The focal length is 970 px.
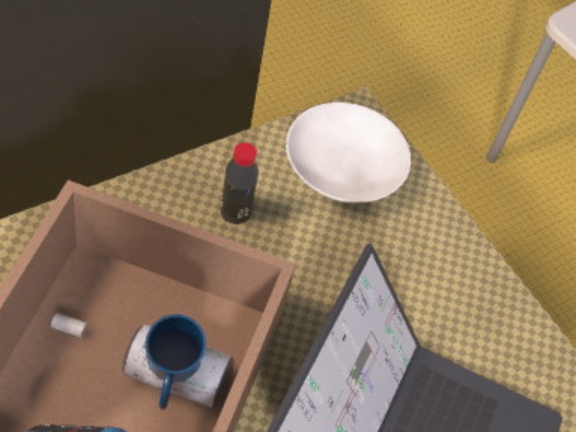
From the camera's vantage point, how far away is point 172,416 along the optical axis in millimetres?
1188

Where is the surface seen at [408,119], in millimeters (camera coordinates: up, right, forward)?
(242, 304, 2440)

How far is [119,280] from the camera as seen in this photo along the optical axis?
1288 mm

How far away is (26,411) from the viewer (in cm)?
116.8

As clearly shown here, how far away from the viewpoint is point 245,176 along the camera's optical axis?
1.289m

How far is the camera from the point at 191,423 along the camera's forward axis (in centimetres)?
118.6

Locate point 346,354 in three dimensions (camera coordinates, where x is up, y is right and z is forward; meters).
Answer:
(-0.162, 0.069, 1.128)

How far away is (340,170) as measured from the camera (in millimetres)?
1448

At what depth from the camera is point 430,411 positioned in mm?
1228

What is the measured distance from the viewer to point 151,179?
4.574ft

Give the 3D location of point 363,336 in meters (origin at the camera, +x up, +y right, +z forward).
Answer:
(-0.145, 0.091, 1.158)

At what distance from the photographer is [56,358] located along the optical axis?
3.977 ft
